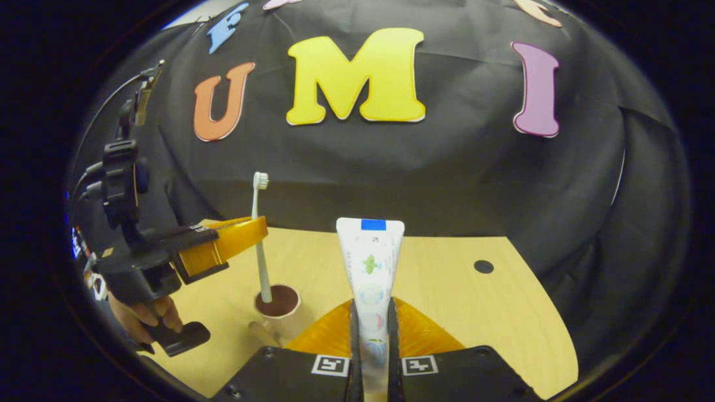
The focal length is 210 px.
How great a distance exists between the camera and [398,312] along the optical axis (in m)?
0.108

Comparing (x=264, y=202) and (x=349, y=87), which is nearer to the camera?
(x=349, y=87)

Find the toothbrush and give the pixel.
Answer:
(263, 271)

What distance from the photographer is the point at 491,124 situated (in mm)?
369

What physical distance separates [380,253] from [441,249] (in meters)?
0.438

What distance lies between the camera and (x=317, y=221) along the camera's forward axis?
1.892ft

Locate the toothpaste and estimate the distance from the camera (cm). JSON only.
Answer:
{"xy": [370, 264], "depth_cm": 12.6}

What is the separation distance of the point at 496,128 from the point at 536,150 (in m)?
0.137

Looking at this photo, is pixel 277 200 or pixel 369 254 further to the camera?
pixel 277 200

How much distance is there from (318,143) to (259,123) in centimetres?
18.8

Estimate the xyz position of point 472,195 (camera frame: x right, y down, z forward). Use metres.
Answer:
(0.283, -0.019, 0.462)

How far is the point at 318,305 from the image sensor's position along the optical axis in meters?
0.354

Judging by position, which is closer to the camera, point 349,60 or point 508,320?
point 508,320

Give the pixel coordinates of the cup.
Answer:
(278,307)

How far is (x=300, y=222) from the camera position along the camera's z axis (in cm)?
58.9

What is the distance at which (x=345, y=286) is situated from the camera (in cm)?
40.2

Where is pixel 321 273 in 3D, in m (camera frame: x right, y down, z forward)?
(-0.084, 0.182, 0.440)

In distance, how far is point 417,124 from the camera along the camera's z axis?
16.26 inches

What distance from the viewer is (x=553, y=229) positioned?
0.434 meters

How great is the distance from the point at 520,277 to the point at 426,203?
33.3cm
